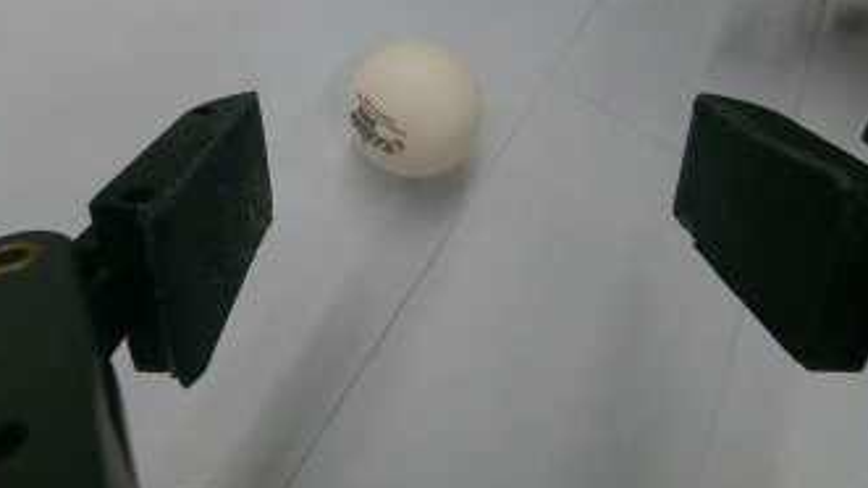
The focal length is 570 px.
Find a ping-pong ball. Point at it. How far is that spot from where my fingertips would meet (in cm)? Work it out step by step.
Where the fingertips would meet: pixel (462, 154), depth ≈ 10.8 cm
Ping-pong ball: pixel (415, 111), depth ≈ 15.1 cm
Forward = object depth - fingertip depth = 15.1 - 10.8 = 4.3 cm
Right of the fingertips ≈ -1.0 cm
Down from the fingertips ≈ -1.3 cm
Straight-line distance = sqrt(forward^2 + right^2 + down^2) = sqrt(4.3^2 + (-1.0)^2 + (-1.3)^2) = 4.6 cm
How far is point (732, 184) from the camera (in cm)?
9.3
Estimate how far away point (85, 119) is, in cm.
17.0
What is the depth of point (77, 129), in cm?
16.7
